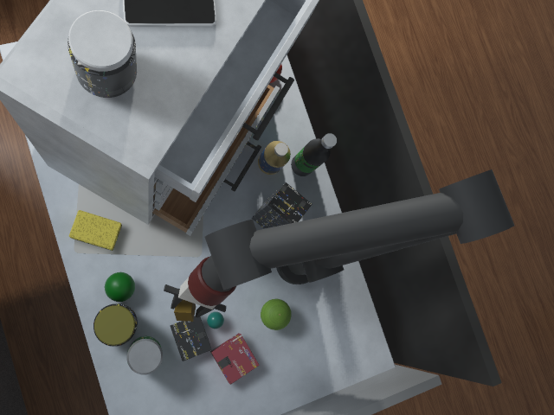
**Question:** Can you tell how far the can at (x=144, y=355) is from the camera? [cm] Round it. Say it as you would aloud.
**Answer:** One hundred nineteen centimetres.

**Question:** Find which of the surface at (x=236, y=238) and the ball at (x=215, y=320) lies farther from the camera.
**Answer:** The ball at (x=215, y=320).

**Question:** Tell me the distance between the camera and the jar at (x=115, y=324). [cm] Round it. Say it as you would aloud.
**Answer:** One hundred eighteen centimetres.

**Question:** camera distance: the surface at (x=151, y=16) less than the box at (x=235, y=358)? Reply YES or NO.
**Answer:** YES.

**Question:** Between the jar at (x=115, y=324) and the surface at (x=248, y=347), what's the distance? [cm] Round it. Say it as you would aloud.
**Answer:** Thirty-one centimetres.

